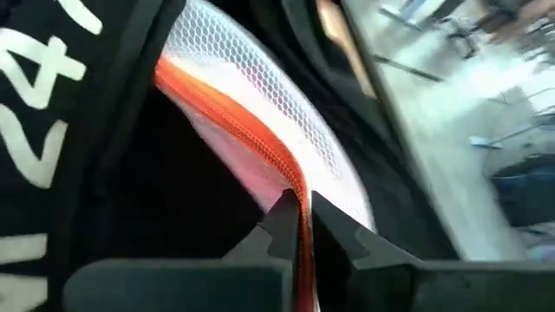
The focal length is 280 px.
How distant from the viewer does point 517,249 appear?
2.18 m

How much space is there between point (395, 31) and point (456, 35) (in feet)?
5.47

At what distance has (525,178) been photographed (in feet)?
7.30

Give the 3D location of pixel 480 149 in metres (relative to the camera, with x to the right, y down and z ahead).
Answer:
(1.957, -0.070, 2.640)

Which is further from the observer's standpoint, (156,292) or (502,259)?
(502,259)

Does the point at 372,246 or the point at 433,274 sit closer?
the point at 433,274

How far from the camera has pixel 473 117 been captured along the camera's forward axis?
290.1cm

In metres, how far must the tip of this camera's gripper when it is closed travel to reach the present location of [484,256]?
2.37

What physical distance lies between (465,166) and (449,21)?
8.296 feet

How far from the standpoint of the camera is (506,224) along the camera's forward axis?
2.26 m

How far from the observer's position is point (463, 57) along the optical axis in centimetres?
359.5

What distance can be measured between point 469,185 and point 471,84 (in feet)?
5.67

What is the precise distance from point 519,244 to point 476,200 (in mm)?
541

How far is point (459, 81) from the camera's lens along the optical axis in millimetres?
3127

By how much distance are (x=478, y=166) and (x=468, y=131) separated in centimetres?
40.5

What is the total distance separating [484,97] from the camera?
10.931 feet

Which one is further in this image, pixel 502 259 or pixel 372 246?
pixel 502 259

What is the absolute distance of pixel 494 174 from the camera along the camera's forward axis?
2.43 metres

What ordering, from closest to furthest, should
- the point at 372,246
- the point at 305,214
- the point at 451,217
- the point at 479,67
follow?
the point at 372,246
the point at 305,214
the point at 451,217
the point at 479,67

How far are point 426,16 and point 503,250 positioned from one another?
2.71 meters

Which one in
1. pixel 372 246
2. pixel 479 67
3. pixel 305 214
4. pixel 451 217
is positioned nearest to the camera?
pixel 372 246

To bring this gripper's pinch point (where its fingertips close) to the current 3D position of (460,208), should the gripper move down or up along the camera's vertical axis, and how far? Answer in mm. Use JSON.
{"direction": "down", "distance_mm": 353}

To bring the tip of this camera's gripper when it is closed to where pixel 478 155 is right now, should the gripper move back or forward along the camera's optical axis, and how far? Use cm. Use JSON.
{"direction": "forward", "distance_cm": 243.9}

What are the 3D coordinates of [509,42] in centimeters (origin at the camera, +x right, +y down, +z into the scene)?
(329.7, -161.0, 390.1)

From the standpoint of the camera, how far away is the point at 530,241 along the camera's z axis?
7.646ft

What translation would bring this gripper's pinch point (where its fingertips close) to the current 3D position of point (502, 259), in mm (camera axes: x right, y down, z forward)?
(1630, 727, 1891)

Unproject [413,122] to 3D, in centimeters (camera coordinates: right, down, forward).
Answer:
(106.8, -26.7, 216.5)
